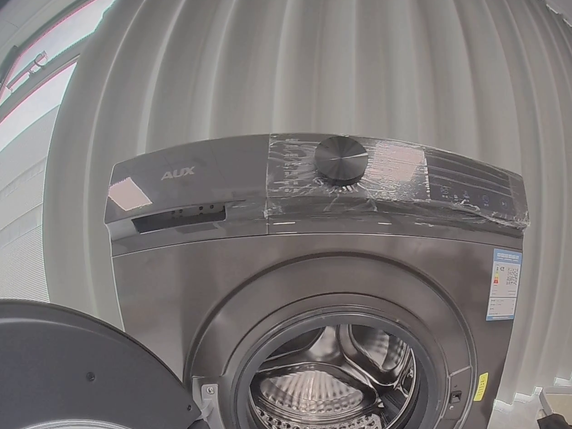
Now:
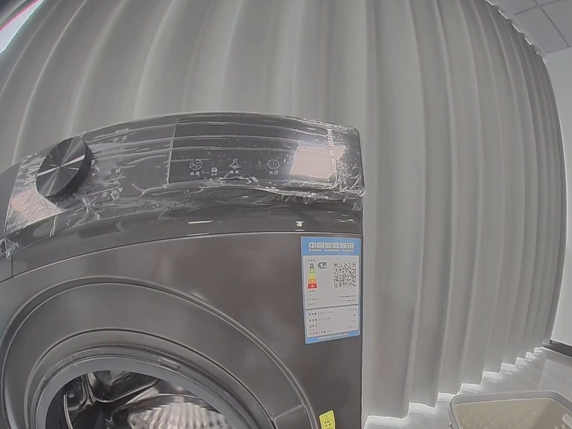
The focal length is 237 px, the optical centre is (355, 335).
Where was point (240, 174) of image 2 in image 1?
[470, 203]
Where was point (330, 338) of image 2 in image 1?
[499, 319]
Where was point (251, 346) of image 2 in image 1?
[455, 318]
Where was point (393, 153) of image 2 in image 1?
hidden
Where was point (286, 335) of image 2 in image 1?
[476, 313]
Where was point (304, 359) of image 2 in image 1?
[482, 331]
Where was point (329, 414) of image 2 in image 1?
[485, 375]
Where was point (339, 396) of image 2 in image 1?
[494, 362]
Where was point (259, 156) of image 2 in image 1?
[478, 191]
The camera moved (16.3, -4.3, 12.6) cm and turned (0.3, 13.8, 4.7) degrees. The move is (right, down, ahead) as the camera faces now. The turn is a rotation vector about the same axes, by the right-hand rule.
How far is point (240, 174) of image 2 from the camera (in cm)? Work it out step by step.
Match in image 1: (470, 203)
Lens distortion: too large to triangulate
Depth by eye ≈ 16.5 cm
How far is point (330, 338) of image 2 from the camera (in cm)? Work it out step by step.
Match in image 1: (499, 319)
Lens distortion: too large to triangulate
Depth by eye ≈ 25.8 cm
